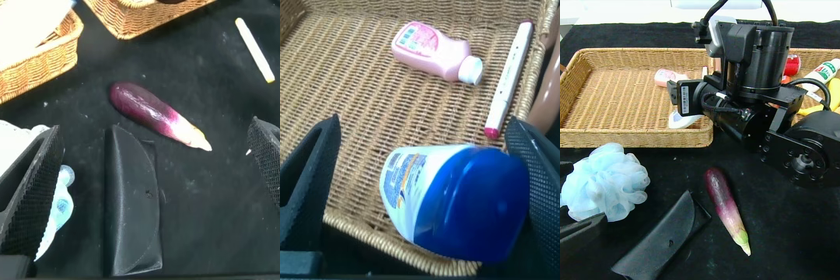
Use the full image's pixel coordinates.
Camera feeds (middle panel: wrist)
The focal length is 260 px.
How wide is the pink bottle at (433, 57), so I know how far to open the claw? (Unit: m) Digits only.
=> 0.04
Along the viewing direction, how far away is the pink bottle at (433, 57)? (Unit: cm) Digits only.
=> 29
